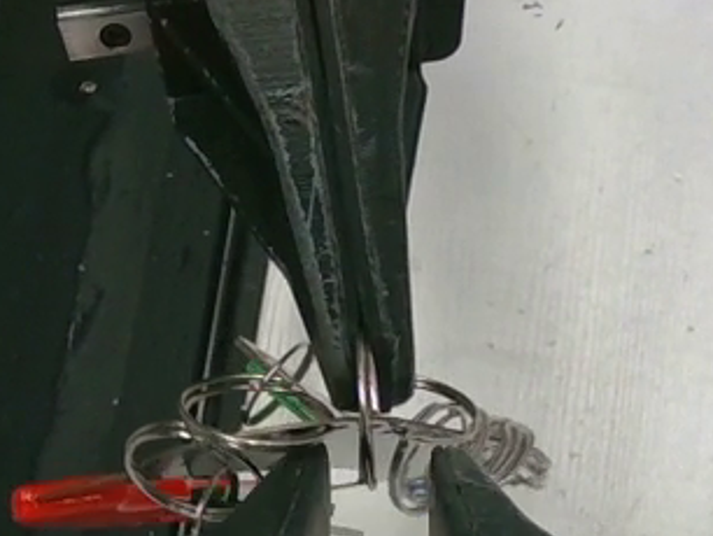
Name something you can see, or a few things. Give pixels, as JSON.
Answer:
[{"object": "ring", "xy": [366, 406]}, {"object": "red tag", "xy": [96, 495]}]

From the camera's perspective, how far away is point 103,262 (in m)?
0.445

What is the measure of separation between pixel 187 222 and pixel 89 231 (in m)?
0.048

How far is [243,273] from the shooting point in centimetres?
43.8

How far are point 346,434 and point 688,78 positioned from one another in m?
0.352

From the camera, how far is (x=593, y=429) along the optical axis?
1.303ft

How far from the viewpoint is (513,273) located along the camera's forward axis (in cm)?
42.0

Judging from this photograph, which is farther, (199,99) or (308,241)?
(199,99)

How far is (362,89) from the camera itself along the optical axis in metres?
0.132

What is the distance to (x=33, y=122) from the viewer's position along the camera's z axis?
1.534 ft

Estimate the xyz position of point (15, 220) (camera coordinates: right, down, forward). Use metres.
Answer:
(-0.166, -0.022, 0.455)

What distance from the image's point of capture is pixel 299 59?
13.1 cm

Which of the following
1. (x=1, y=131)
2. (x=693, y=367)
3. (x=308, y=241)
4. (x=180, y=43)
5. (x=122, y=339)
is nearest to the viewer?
(x=308, y=241)

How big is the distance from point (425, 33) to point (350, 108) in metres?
0.063

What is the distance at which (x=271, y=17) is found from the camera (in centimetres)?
13.0

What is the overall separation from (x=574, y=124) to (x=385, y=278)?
0.325m

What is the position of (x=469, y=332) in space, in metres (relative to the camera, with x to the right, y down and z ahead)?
(0.051, 0.029, 0.415)

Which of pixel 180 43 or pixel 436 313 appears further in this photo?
pixel 436 313
